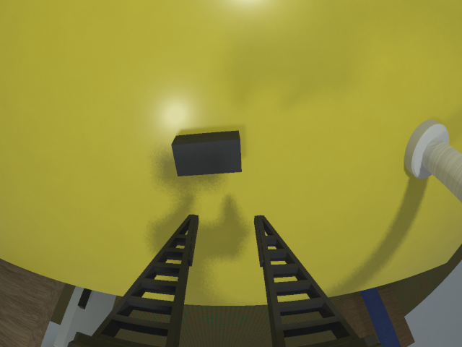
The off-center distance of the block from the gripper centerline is 1.9 centimetres to the left.
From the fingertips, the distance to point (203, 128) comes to 12.5 centimetres.
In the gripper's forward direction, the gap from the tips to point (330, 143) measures 12.5 centimetres.
